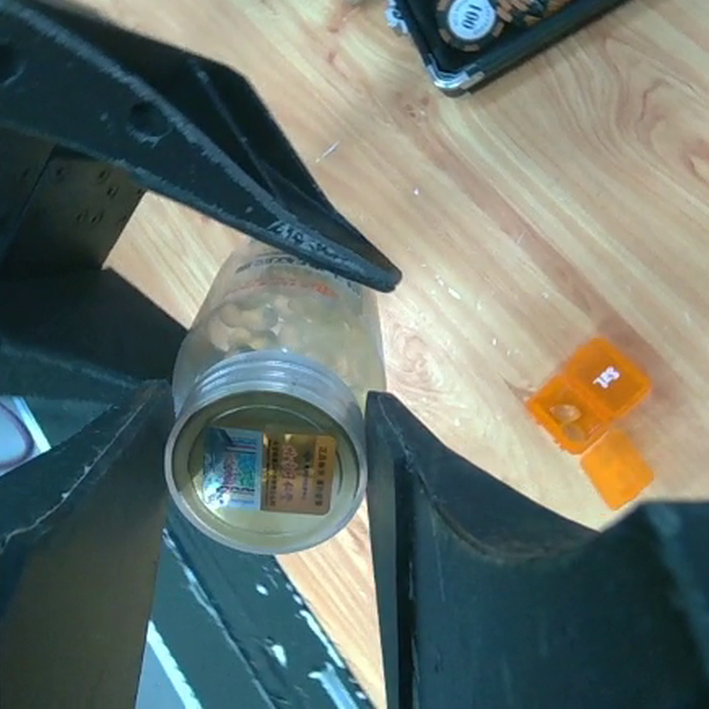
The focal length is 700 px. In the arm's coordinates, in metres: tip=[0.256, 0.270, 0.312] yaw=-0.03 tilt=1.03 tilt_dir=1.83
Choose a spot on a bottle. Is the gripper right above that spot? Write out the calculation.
Bottle: pixel (280, 355)
Going straight down, the gripper lands at: (508, 381)
Error right in the image ≈ 0.008 m, after correcting for the viewing angle (in raw pixels, the point is left of the landing spot)
Error up in the image ≈ 0.008 m
Image right, in the arm's axes = (cos(yaw), sin(yaw)) = (cos(-0.03), sin(-0.03)) = (1.000, -0.030)
Image up, in the arm's axes = (-sin(yaw), cos(yaw)) = (0.030, 1.000)
Move = error right × image right + error up × image up = 0.008 × (1.000, -0.030) + 0.008 × (0.030, 1.000) = (0.008, 0.008) m
Goal = tip + move = (0.256, 0.270) + (0.008, 0.008) = (0.264, 0.278) m
Distance to move = √(0.008² + 0.008²) = 0.011 m
Lined up (within 0.02 m)? 0.011 < 0.02, so yes
